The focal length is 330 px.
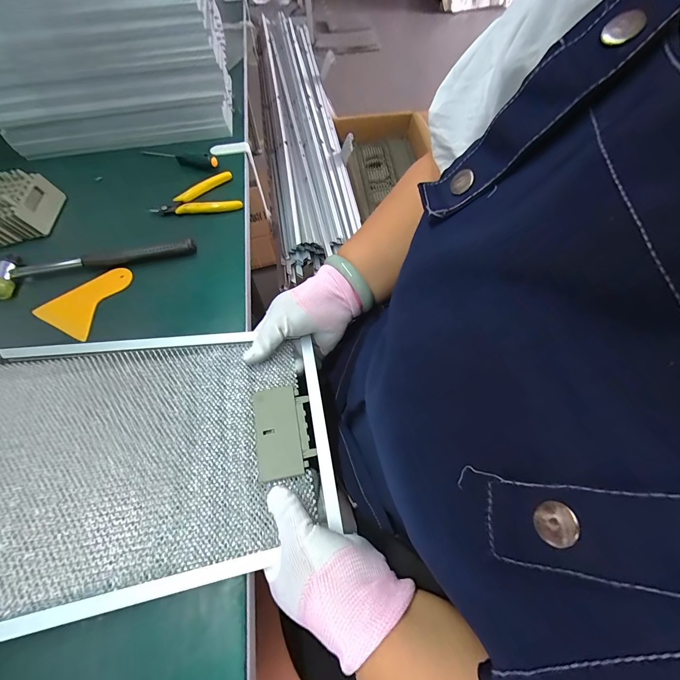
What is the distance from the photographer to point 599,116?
5.46 inches

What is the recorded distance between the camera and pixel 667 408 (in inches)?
4.36

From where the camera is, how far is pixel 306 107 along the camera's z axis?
2.618 feet

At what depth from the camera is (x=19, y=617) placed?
0.231m

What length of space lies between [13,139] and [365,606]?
768 millimetres

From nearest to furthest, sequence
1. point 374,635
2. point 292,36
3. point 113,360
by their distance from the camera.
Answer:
point 374,635 < point 113,360 < point 292,36

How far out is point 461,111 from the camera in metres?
0.239

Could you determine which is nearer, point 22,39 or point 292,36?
point 22,39

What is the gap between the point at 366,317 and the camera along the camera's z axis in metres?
0.365

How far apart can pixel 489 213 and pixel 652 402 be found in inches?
4.33

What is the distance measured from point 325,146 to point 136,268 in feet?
1.744

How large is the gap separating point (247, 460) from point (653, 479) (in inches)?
10.95

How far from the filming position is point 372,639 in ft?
0.631

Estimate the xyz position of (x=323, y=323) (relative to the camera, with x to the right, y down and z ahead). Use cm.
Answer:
(-1.7, -1.7, 33.7)

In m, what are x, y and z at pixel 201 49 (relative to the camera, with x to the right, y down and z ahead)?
(-0.190, -0.399, 0.449)

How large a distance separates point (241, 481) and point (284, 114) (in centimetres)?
86.6

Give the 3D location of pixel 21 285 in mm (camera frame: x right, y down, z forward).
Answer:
(-392, -67, 403)

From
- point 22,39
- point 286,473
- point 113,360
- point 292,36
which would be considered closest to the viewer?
point 286,473

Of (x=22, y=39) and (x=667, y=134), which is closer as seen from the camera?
(x=667, y=134)

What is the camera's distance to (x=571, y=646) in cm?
10.0

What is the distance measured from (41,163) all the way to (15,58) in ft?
0.463

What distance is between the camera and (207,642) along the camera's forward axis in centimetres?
24.0

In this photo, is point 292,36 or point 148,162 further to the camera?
point 292,36
